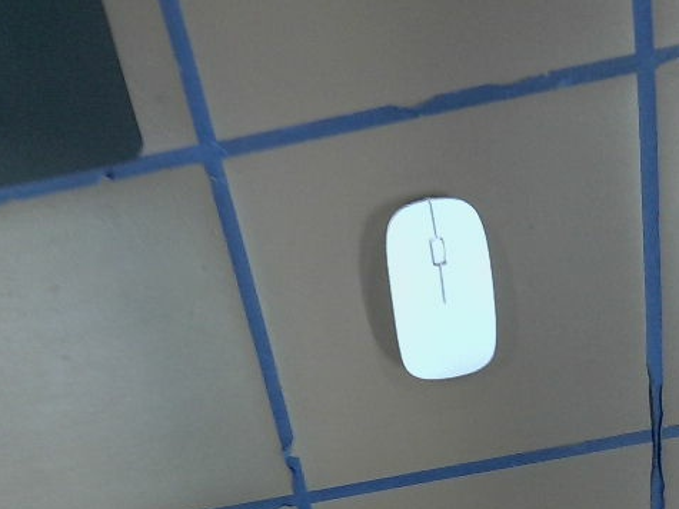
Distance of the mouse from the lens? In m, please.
Roughly 0.375 m

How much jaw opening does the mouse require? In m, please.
Roughly 0.059 m

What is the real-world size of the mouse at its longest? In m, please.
Roughly 0.110 m

